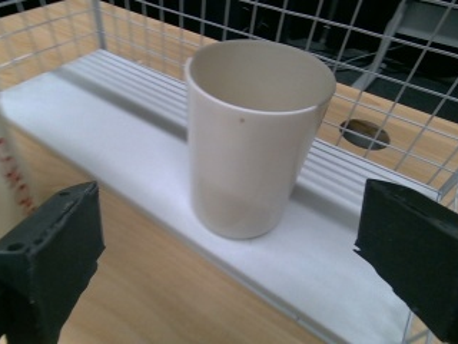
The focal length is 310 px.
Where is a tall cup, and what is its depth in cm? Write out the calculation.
Location: (262, 85)
Edges: (258, 42), (266, 231)
Apparent size = √((266 - 258)² + (231 - 42)²) = 189 px
Physical size ≈ 11.2 cm
Distance = focal length · physical size / apparent size = 310 · 11.2 / 189 = 18.4 cm
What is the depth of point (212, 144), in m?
0.147
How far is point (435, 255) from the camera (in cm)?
6.8
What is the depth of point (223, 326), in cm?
17.8
